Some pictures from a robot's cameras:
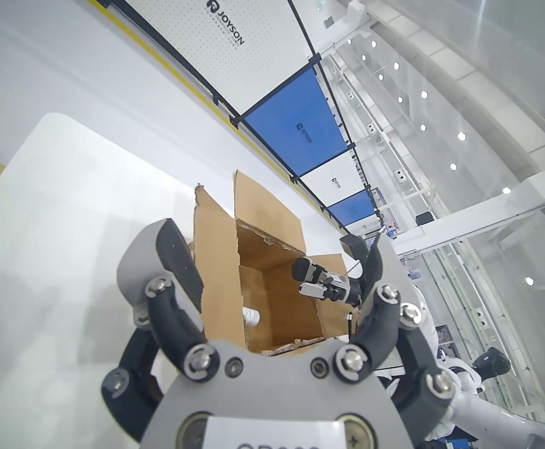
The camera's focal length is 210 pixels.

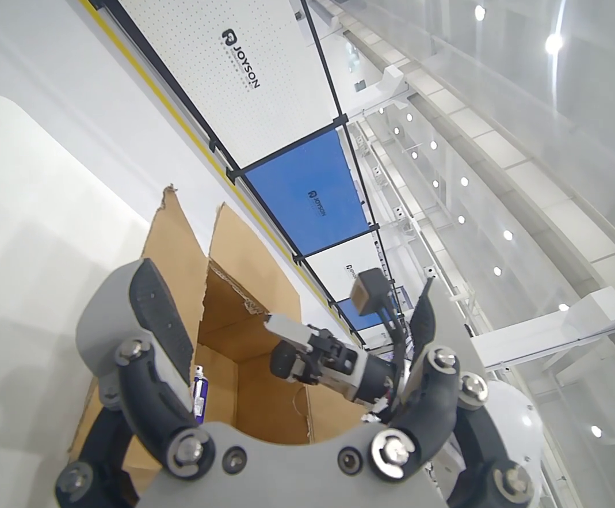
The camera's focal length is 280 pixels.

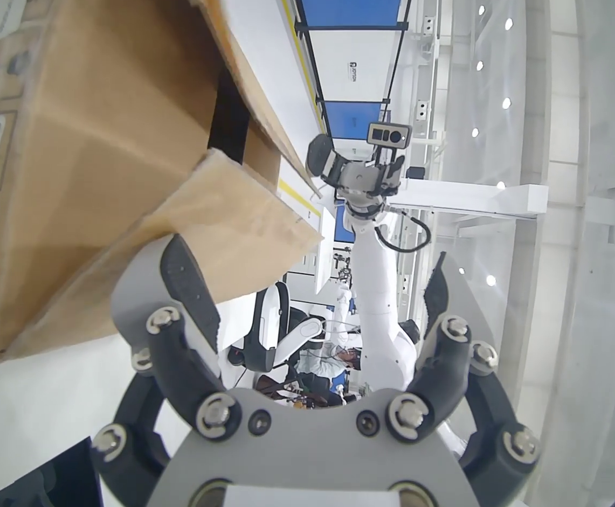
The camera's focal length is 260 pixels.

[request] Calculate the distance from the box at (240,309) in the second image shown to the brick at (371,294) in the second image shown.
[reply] A string stretched from the box at (240,309) in the second image shown to the brick at (371,294) in the second image shown would measure 0.22 m.
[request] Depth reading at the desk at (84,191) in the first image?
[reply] From the lens, the desk at (84,191) in the first image is about 0.32 m away.
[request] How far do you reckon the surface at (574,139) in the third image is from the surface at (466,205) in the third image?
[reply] Taking depth into account, the surface at (574,139) in the third image and the surface at (466,205) in the third image are 2.16 m apart.
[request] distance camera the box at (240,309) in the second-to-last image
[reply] Seen from the camera, the box at (240,309) in the second-to-last image lies at a depth of 0.43 m.
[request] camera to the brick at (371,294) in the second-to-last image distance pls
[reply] From the lens, the brick at (371,294) in the second-to-last image is about 0.32 m away.
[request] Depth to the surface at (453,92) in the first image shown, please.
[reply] Looking through the camera, the surface at (453,92) in the first image shown is about 4.68 m away.
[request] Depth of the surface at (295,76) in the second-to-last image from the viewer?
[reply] The image puts the surface at (295,76) in the second-to-last image at a depth of 2.09 m.
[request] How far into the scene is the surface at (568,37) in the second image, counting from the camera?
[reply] Along the camera's viewing axis, the surface at (568,37) in the second image is 3.61 m out.
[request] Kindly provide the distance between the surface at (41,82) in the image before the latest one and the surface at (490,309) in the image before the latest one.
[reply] The straight-line distance between the surface at (41,82) in the image before the latest one and the surface at (490,309) in the image before the latest one is 7.39 m.
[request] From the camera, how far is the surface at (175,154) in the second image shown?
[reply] Along the camera's viewing axis, the surface at (175,154) in the second image shown is 1.85 m out.
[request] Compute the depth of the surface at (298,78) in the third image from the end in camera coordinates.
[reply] The surface at (298,78) in the third image from the end sits 2.13 m from the camera.
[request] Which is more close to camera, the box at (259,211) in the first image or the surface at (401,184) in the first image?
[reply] Depth-wise, of the box at (259,211) in the first image and the surface at (401,184) in the first image, the nearer is the box at (259,211) in the first image.
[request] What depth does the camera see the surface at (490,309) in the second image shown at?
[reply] The camera's distance to the surface at (490,309) in the second image shown comes out to 6.04 m.
